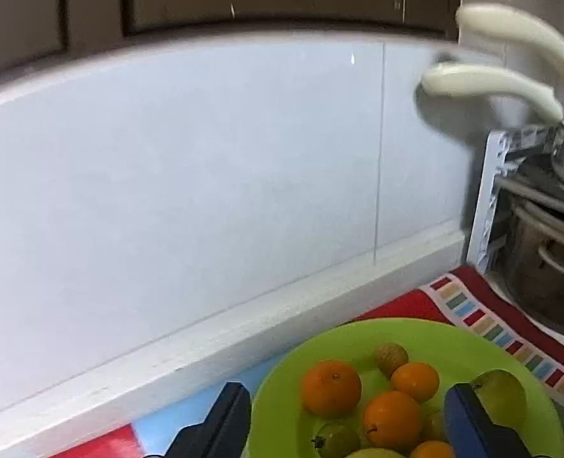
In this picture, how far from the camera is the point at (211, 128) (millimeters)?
233 mm.
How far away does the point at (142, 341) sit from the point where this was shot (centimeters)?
25.7 cm.
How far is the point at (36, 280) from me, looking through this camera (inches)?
8.0 in.
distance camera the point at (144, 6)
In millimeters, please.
235 mm.
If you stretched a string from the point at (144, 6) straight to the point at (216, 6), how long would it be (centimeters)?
5.5 cm.
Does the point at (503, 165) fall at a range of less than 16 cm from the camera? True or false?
False.
